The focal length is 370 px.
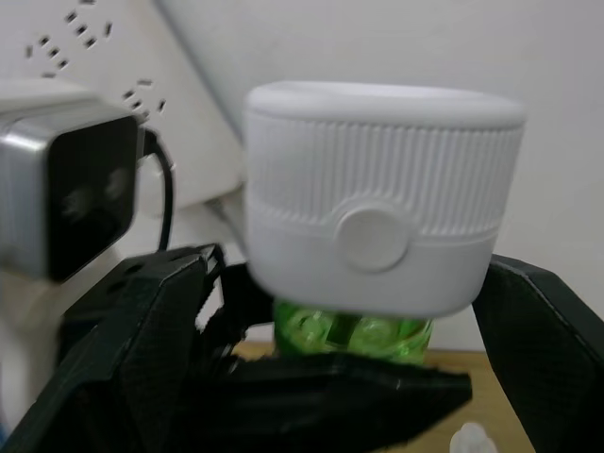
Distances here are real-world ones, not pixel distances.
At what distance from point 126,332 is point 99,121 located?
0.172 feet

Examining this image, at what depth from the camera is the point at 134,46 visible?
213mm

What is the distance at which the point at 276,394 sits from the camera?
8.8cm

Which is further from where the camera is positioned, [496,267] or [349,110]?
[496,267]

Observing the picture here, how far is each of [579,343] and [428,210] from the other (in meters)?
0.032

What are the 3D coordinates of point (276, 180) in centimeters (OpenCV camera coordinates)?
(-0.5, -0.9, 7.0)

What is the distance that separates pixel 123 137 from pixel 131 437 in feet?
0.235

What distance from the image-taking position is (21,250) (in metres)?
0.076

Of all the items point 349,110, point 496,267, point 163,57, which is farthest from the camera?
point 163,57

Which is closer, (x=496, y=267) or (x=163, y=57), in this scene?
(x=496, y=267)

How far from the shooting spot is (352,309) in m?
0.077

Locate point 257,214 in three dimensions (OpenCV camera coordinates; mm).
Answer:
(-9, -2, 77)

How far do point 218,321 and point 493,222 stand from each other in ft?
0.320

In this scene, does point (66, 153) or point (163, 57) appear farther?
point (163, 57)

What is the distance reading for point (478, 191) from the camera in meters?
0.067

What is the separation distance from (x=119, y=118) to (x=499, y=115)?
0.283ft

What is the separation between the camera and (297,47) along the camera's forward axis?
216 millimetres

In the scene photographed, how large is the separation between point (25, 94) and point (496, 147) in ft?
0.324

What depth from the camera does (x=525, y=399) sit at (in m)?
0.074

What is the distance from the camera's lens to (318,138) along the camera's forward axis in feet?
0.209

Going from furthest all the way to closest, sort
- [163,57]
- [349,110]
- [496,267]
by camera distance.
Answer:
[163,57], [496,267], [349,110]

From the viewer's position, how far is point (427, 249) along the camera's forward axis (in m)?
0.070

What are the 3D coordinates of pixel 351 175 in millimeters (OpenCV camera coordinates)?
(9, -9, 65)
